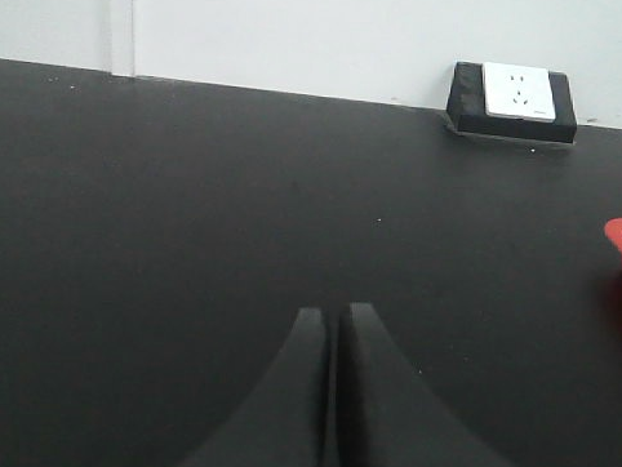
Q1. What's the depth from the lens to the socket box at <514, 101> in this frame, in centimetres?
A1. Around 78.5 centimetres.

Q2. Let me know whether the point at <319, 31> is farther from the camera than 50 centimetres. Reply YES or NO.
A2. YES.

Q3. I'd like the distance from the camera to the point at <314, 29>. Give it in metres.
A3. Around 0.822 metres.

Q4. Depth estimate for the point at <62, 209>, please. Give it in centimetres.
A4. Around 51.3 centimetres.

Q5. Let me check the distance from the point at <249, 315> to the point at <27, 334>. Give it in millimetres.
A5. Around 128 millimetres.

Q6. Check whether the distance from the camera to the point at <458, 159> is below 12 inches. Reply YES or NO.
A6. NO.

